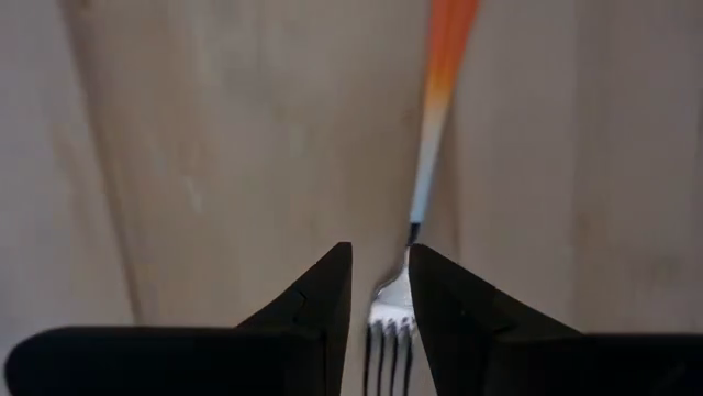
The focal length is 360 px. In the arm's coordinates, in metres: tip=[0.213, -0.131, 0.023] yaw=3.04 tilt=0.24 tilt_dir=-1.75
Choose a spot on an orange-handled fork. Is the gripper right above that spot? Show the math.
Orange-handled fork: pixel (439, 99)
Going straight down, the gripper lands at: (377, 238)
Error right in the image ≈ 0.024 m
Error up in the image ≈ 0.055 m
Image right, in the arm's axes = (cos(yaw), sin(yaw)) = (cos(3.04), sin(3.04)) = (-0.995, 0.101)
Image up, in the arm's axes = (-sin(yaw), cos(yaw)) = (-0.101, -0.995)
Move = error right · image right + error up · image up = 0.024 · (-0.995, 0.101) + 0.055 · (-0.101, -0.995) = (-0.029, -0.052) m
Target = tip + move = (0.213, -0.131) + (-0.029, -0.052) = (0.184, -0.183) m
Length of the move = √((-0.029)² + (-0.052)²) = 0.060 m
Lined up (within 0.02 m)? 0.060 ≥ 0.02, so no
